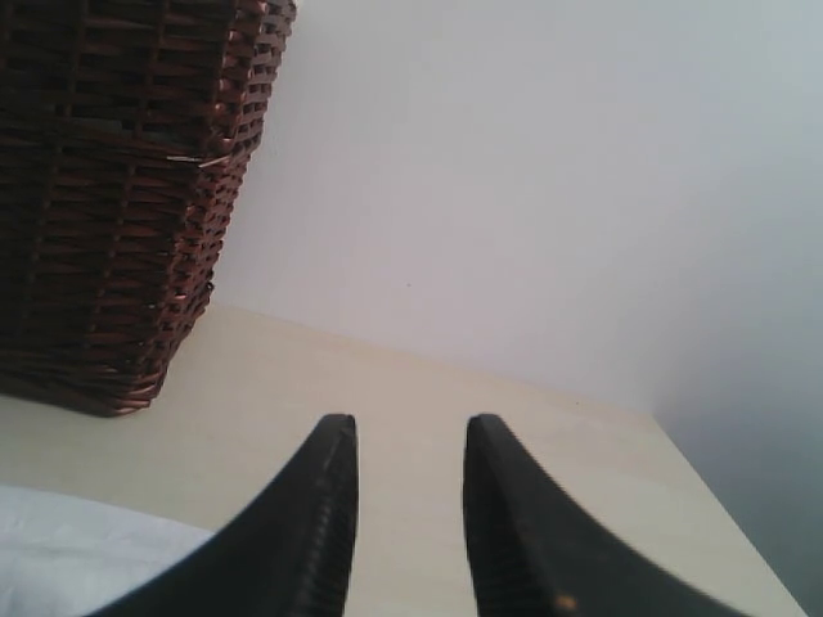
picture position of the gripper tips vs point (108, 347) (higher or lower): lower
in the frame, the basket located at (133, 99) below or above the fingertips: above
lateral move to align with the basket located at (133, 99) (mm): left: 158
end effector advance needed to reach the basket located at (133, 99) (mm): 289
